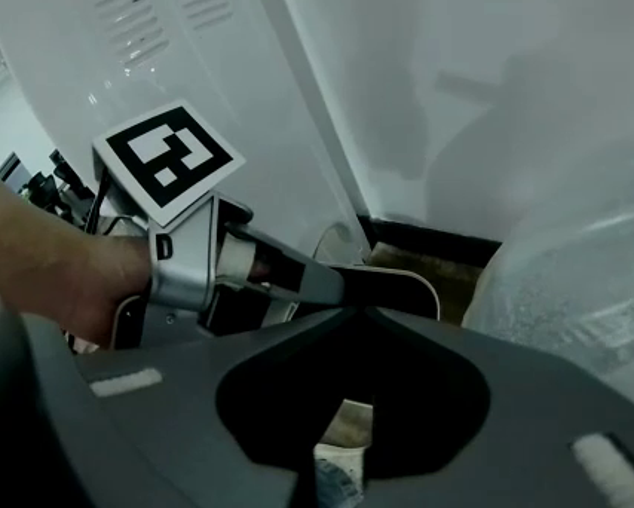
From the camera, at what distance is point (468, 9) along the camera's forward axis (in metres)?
0.092

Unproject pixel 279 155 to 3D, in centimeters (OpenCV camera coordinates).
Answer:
(-5.3, -12.8, 28.3)

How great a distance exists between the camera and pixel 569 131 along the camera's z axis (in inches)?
4.51

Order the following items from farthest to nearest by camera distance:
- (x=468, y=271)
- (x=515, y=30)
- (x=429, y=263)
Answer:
(x=429, y=263)
(x=468, y=271)
(x=515, y=30)

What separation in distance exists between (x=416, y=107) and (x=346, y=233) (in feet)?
0.909

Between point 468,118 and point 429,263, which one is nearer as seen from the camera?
point 468,118

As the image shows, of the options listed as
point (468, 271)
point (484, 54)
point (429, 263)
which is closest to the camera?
point (484, 54)

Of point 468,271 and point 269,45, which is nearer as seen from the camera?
point 269,45

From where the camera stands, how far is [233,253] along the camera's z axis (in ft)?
0.429

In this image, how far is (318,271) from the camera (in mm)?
161

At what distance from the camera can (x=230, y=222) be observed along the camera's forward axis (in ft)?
0.421

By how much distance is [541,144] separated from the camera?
149 mm

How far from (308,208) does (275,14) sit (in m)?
0.279

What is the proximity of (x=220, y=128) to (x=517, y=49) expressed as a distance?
313 millimetres

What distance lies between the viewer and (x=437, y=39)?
13.2 cm

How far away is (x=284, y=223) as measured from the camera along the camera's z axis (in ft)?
1.111

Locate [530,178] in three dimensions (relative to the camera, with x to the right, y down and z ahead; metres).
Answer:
(0.265, -0.082, 0.190)

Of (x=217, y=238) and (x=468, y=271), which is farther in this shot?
(x=468, y=271)

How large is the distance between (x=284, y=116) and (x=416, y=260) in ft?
1.284

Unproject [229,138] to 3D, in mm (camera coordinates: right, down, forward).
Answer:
(-104, -124, 231)

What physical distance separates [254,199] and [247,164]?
1.87 inches

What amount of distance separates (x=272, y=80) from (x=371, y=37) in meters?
0.131

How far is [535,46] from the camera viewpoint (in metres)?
0.080
